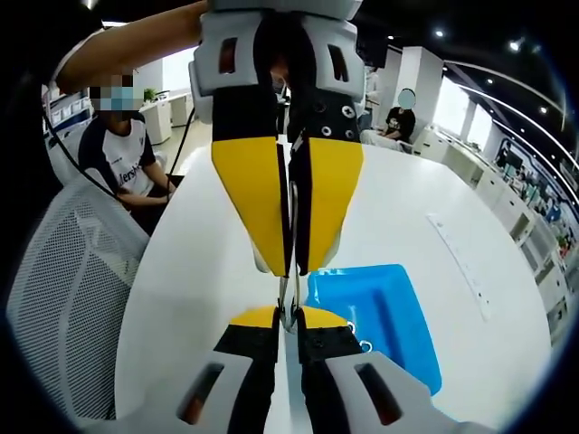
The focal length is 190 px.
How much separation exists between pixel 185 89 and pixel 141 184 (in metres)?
3.95

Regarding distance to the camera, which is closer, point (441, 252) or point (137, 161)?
point (441, 252)

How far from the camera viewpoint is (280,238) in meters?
0.06

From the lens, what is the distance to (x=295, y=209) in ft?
0.23

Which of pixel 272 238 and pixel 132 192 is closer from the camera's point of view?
pixel 272 238

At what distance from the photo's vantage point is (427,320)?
19.4 centimetres

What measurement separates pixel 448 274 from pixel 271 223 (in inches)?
14.48

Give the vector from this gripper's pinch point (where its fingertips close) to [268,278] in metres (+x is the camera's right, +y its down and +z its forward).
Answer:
(-0.033, 0.012, 0.108)

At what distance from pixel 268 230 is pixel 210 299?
0.19 metres

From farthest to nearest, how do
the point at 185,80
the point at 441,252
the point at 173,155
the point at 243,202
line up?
1. the point at 185,80
2. the point at 173,155
3. the point at 441,252
4. the point at 243,202

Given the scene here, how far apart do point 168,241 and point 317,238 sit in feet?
0.90

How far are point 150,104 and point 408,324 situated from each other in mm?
3853

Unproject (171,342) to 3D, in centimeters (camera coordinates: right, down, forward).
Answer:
(-13.3, 13.5, 14.9)

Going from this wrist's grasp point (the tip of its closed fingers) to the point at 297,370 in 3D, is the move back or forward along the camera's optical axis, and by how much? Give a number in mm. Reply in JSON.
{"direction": "forward", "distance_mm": 27}

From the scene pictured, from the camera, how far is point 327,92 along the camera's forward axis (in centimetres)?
6.0

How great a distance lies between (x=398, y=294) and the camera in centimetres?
19.4

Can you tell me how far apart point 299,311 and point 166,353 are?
0.17m

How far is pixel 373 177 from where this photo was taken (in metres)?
0.48

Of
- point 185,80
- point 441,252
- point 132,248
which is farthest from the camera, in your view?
point 185,80

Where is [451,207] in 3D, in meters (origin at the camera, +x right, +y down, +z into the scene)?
(0.496, -0.041, 0.437)

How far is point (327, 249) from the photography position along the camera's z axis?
0.07 m

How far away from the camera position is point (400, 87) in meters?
2.84

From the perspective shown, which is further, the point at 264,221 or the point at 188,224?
the point at 188,224

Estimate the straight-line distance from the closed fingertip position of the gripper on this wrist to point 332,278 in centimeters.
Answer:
7.8

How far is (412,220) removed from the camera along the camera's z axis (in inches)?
14.15

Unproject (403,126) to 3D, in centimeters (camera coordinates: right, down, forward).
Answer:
(122.7, -104.1, 165.7)

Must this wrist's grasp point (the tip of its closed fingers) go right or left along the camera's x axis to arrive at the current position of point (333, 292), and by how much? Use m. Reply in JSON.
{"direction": "right", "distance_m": 0.046}
